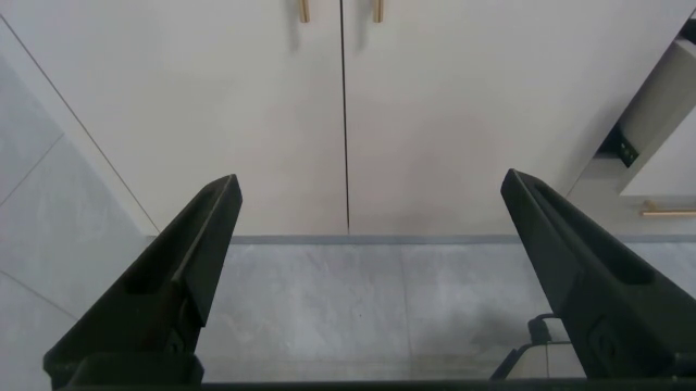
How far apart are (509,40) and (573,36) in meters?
0.076

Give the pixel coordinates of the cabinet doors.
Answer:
(348, 98)

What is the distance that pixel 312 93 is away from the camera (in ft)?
1.534

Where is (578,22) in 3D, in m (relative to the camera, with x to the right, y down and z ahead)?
(0.269, -0.204, 0.401)

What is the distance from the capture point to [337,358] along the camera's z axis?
65.9 cm

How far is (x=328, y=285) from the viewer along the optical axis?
75.3cm

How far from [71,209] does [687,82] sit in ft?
2.766

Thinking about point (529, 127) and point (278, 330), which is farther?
point (278, 330)

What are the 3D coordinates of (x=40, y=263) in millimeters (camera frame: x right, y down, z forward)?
(-412, 87, 477)

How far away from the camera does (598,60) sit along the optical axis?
0.438 metres

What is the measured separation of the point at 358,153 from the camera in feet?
1.803

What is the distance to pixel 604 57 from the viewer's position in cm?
43.5

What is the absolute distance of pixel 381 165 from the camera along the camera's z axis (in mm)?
571

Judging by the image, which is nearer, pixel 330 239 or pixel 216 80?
pixel 216 80

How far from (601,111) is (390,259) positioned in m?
0.474

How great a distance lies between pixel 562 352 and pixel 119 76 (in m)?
0.665

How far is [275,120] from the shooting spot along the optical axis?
49.8cm

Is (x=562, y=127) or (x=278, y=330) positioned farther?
(x=278, y=330)
